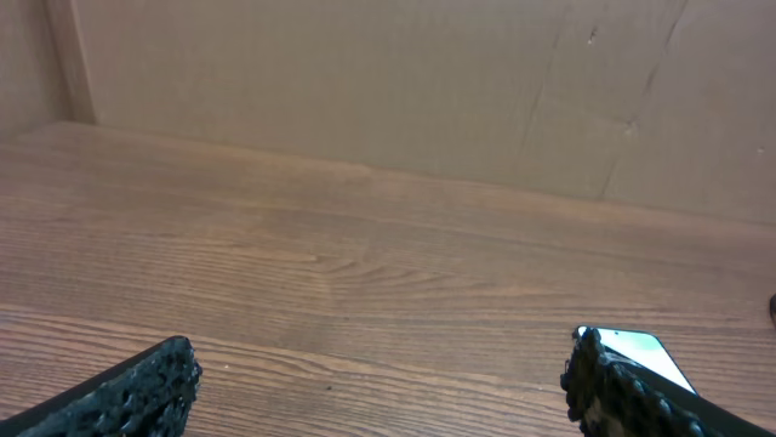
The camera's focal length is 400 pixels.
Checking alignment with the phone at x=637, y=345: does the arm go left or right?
Right

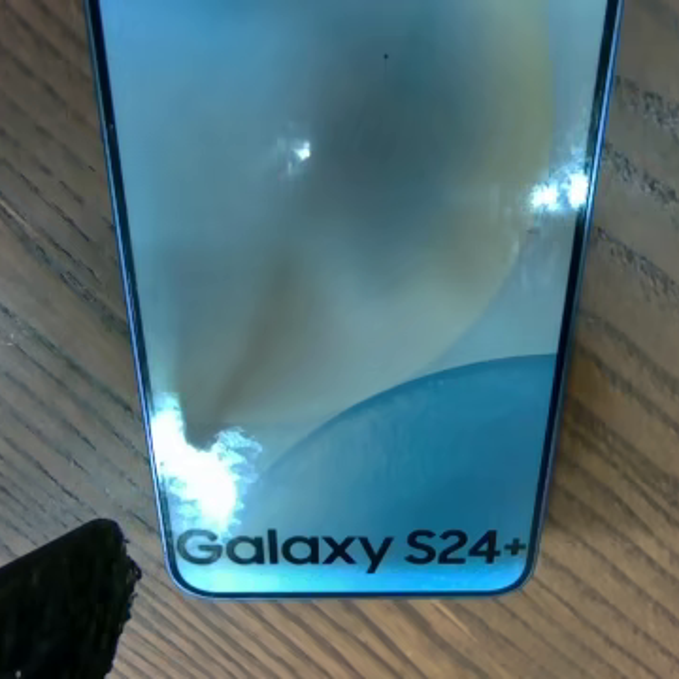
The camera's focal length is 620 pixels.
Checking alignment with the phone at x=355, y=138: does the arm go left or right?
Left

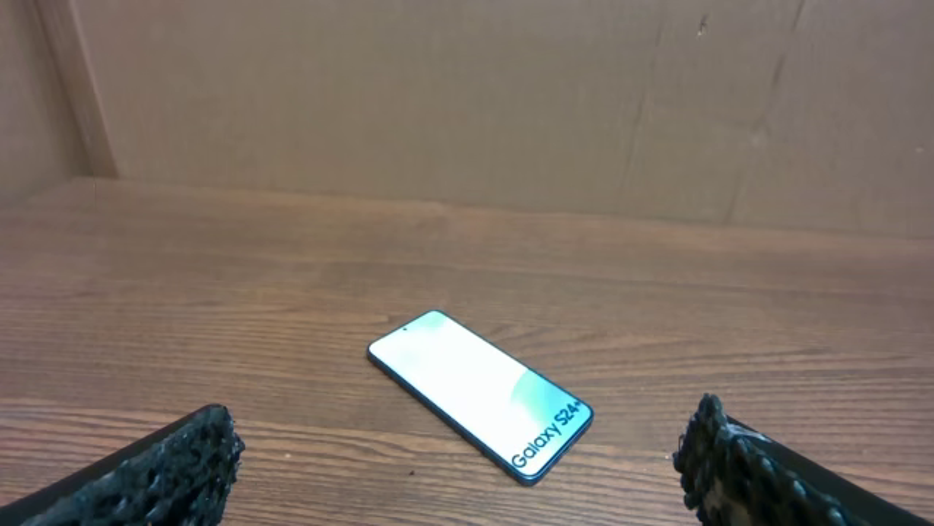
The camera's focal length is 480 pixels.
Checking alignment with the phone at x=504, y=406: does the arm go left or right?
Right

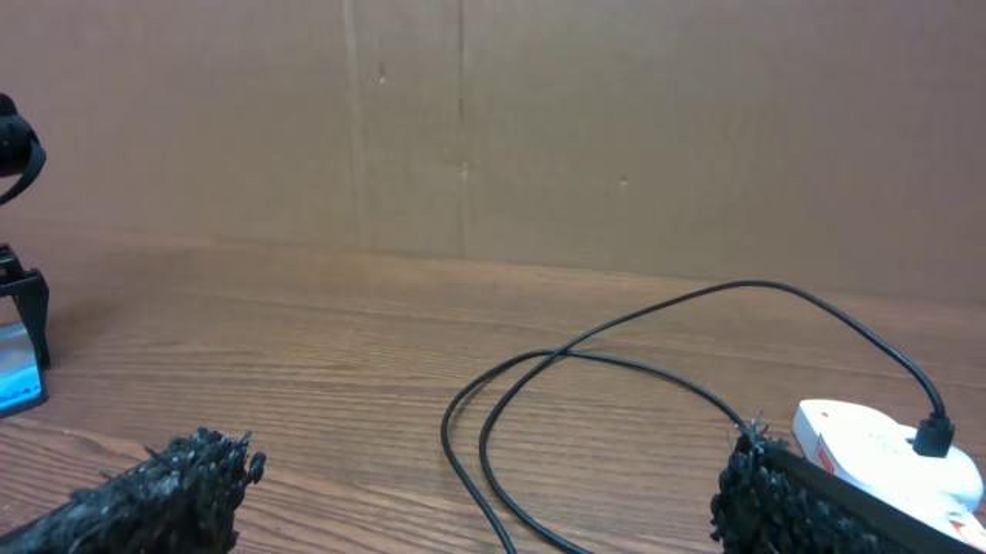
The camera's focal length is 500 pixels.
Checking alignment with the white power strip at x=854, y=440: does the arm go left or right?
Right

